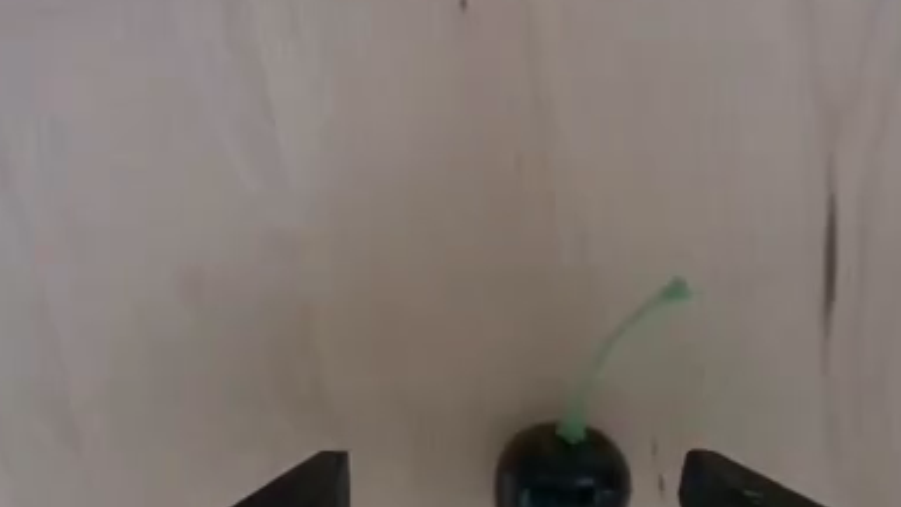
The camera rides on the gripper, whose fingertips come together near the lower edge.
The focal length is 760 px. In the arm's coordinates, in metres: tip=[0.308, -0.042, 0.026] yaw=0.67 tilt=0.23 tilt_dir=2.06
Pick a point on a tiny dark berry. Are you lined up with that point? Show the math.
Tiny dark berry: pixel (561, 491)
Spot straight below the gripper: (505, 449)
Gap right in the picture ≈ 0.008 m
Gap up in the picture ≈ -0.005 m
Picture right, in the arm's axes = (cos(yaw), sin(yaw)) = (cos(0.67), sin(0.67)) = (0.784, 0.621)
Picture up, in the arm's axes = (-sin(yaw), cos(yaw)) = (-0.621, 0.784)
Move = gap right × picture right + gap up × picture up = 0.008 × (0.784, 0.621) + (-0.005) × (-0.621, 0.784) = (0.009, 0.001) m
Goal = tip + move = (0.308, -0.042) + (0.009, 0.001) = (0.317, -0.041) m
Distance to move = √(0.009² + 0.001²) = 0.009 m
Lined up (within 0.02 m)? 0.009 < 0.02, so yes
